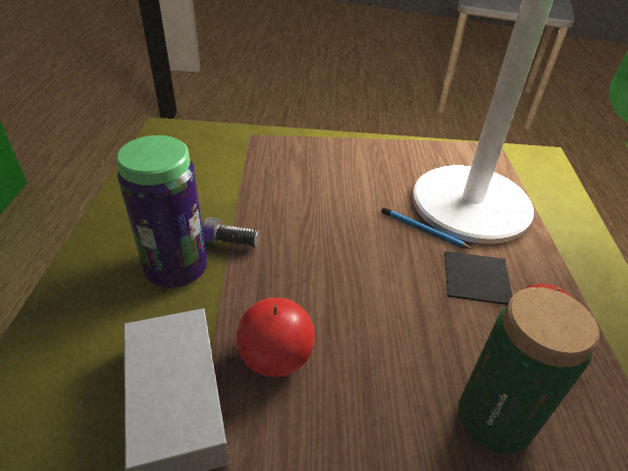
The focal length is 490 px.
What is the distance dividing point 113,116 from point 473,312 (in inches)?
77.35

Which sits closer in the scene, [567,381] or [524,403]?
[567,381]

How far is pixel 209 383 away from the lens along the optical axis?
15.39 inches

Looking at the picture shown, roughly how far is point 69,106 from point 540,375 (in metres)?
2.273

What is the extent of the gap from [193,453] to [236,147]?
0.467 meters

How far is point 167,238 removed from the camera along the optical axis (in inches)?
18.15

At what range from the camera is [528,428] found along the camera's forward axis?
0.361 metres

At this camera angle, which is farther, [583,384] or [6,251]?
[6,251]

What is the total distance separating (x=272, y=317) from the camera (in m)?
0.409

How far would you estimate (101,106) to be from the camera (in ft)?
7.012

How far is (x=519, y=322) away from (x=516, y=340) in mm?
12

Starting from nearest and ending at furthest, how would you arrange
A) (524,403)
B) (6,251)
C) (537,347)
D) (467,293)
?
1. (537,347)
2. (524,403)
3. (467,293)
4. (6,251)

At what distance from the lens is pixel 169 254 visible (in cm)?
47.4

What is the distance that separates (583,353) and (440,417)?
15.1cm

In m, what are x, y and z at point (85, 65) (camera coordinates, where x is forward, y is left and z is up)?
(2.441, 1.140, 0.851)

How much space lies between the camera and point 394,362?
17.93 inches

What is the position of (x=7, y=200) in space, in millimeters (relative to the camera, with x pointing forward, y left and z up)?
(1607, 1009, 115)

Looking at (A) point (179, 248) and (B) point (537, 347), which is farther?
(A) point (179, 248)

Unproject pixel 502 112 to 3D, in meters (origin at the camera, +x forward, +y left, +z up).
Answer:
(0.533, -0.206, 0.134)

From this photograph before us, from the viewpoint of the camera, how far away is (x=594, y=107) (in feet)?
7.626

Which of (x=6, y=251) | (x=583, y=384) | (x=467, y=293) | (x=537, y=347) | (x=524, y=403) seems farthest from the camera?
(x=6, y=251)

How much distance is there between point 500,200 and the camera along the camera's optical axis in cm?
62.5

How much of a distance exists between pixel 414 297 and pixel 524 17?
0.296 m
